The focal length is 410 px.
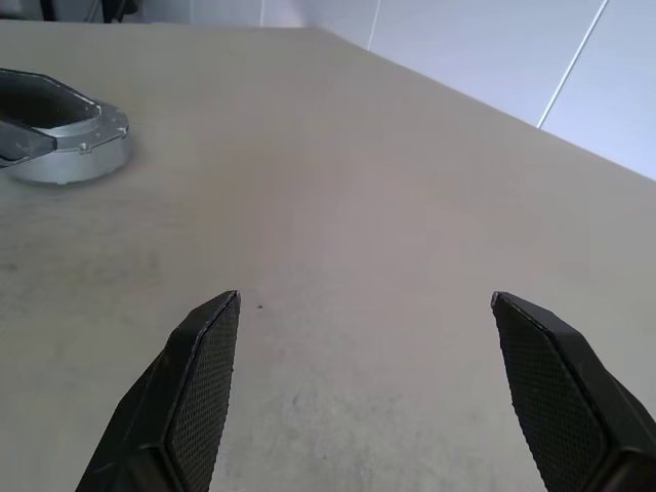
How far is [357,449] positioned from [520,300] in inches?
4.51

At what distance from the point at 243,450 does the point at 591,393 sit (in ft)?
0.460

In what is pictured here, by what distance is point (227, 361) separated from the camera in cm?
9.2

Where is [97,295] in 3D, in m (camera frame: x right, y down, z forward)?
(-0.123, 0.027, 0.218)

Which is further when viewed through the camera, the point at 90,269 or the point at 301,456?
the point at 90,269

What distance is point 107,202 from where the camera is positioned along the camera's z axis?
28.7 centimetres

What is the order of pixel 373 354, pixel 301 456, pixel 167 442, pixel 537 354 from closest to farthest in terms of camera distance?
pixel 167 442 → pixel 537 354 → pixel 301 456 → pixel 373 354

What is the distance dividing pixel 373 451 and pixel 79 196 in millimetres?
258

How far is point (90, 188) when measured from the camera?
0.974 feet

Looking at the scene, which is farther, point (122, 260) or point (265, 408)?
point (122, 260)

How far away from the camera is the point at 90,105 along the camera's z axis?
10.90 inches

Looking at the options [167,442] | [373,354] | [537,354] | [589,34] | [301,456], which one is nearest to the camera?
[167,442]

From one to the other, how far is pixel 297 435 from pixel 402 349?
7.7 cm

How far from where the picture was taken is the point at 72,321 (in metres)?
0.203

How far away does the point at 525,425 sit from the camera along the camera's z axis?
0.085m

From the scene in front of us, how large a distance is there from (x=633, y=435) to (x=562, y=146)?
634 mm

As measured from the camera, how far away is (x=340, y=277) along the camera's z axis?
26.5cm

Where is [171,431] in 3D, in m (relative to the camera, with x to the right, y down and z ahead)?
(-0.024, 0.029, 0.063)

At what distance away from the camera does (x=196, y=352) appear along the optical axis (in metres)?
0.076

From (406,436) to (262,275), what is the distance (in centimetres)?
12.4

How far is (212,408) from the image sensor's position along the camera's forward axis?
80 millimetres

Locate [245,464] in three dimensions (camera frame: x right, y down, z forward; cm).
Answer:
(-3.2, 8.9, 16.2)

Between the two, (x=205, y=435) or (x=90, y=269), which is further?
(x=90, y=269)
